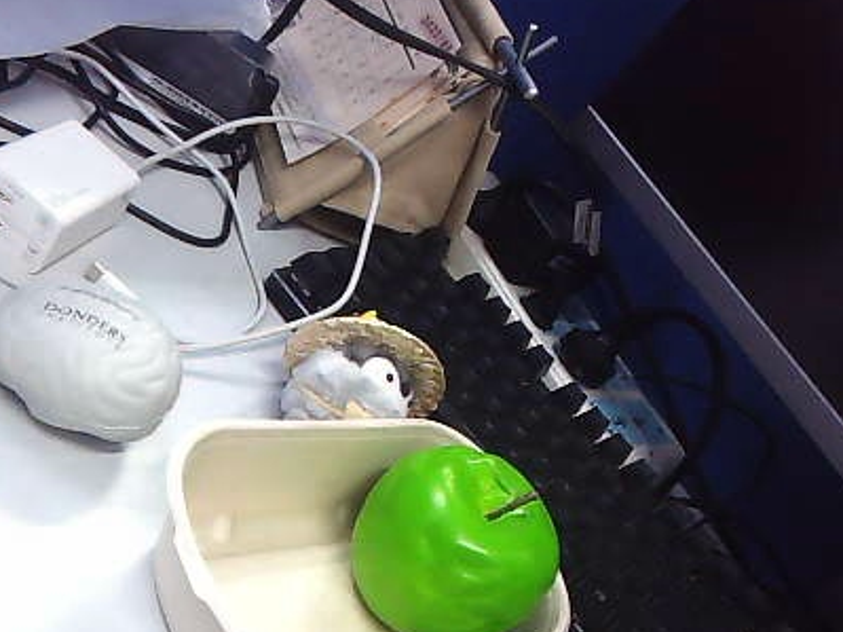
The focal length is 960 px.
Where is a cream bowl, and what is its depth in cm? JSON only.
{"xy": [252, 584], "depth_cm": 37.6}
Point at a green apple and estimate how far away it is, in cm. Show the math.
Location: (453, 548)
Edges: (367, 493), (537, 604)
Size in the image = sqrt((537 - 367)^2 + (604 - 493)^2) = 203 px
Physical size ≈ 8.0 cm
Depth = focal length * physical size / size in the image = 960 * 8.0 / 203 = 37.8 cm
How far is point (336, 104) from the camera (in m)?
0.54
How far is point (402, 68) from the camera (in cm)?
52.6
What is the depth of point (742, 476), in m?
0.60
